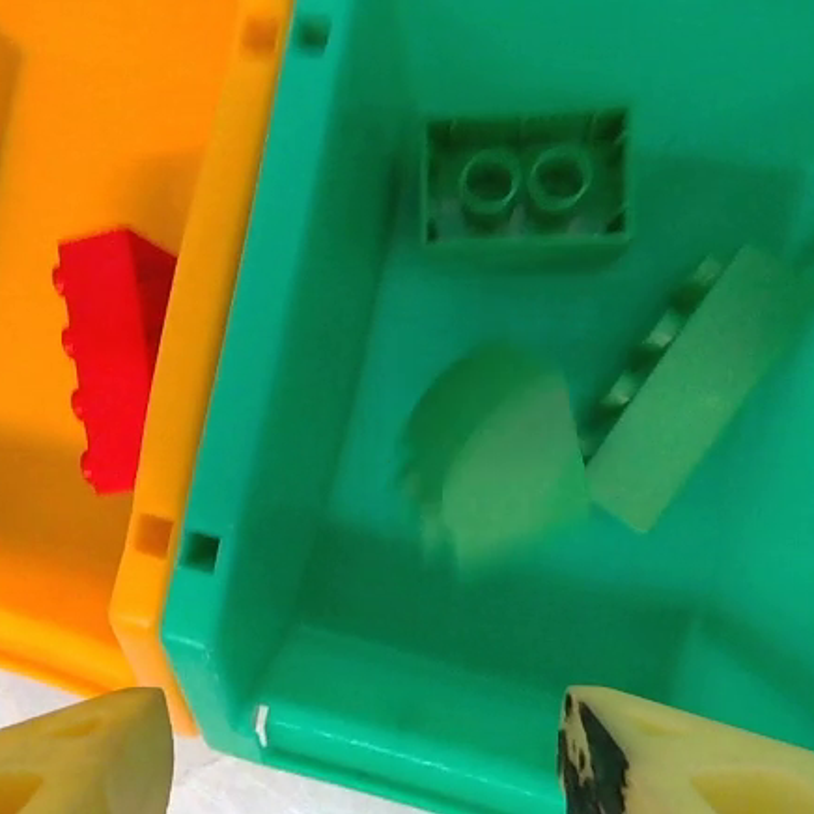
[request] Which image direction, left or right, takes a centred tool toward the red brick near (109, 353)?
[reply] Left
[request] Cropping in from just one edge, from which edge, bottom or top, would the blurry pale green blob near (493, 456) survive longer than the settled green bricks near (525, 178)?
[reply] Top
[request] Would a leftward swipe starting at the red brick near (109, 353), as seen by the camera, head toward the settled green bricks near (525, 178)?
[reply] No
